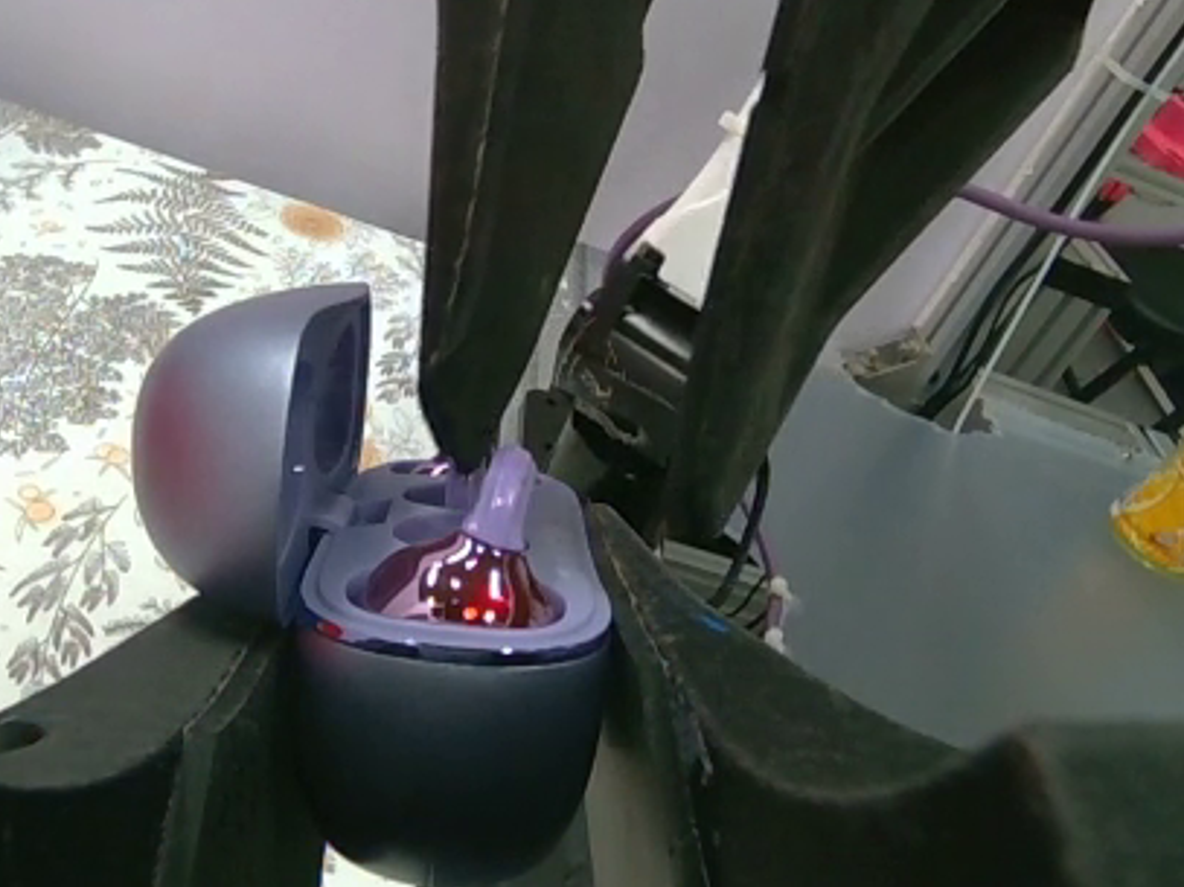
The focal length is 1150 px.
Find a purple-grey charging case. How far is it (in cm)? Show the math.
Location: (443, 731)
Edges: (238, 303), (555, 842)
Span in pixels = √((555 - 238)² + (842 - 303)²) = 625 px
Real span ≈ 5.2 cm
Distance = focal length × real span / span in pixels = 1150 × 5.2 / 625 = 9.6 cm
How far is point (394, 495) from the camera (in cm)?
11.0
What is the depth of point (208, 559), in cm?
9.3
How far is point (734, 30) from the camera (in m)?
0.698
